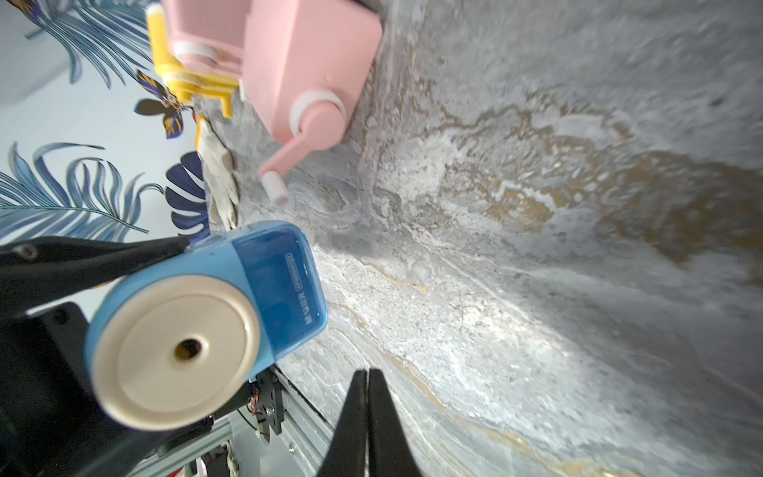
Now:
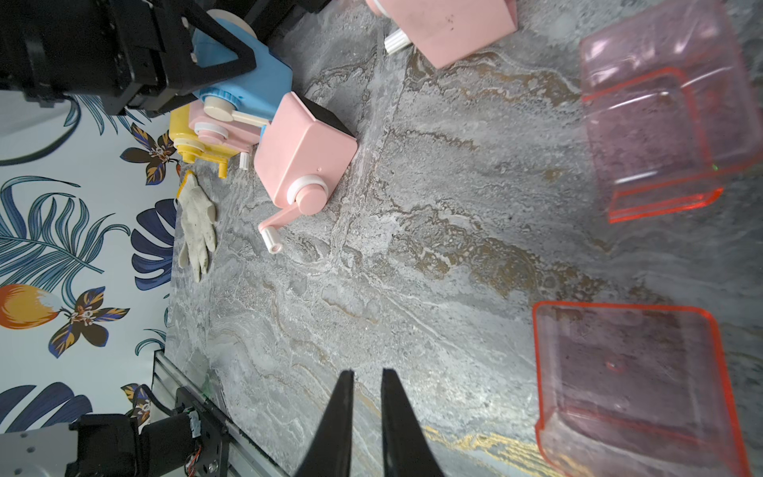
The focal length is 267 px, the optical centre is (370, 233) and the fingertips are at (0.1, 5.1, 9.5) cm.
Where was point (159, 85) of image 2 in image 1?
out of view
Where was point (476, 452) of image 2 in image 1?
out of view
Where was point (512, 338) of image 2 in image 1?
[691, 337]
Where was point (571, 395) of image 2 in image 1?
out of view
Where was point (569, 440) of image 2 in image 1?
out of view
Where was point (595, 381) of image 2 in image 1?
out of view
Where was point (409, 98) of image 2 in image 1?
out of view
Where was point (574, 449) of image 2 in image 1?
out of view
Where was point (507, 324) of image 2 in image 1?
[682, 313]
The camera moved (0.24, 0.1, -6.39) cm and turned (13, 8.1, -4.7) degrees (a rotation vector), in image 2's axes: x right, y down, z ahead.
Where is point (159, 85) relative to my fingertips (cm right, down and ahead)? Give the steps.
In image 1: out of view, so can't triangulate
Depth ≈ 21.1 cm
Right of the camera ≈ -16.7 cm
Down from the camera ≈ -10.9 cm
Offset = (right, down, depth) − fingertips = (-16.7, -10.9, 21.1) − (0.1, 5.1, 9.5) = (-16.8, -16.0, 11.6) cm
Between the fingers? no
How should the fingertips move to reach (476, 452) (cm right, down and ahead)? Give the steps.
In image 1: out of view, so can't triangulate
Depth ≈ 15.2 cm
Right of the camera ≈ 6.1 cm
Down from the camera ≈ 11.6 cm
Offset = (right, down, depth) − fingertips = (6.1, 11.6, 15.2) − (0.1, 5.1, 9.5) = (6.0, 6.5, 5.7) cm
Between the fingers? no
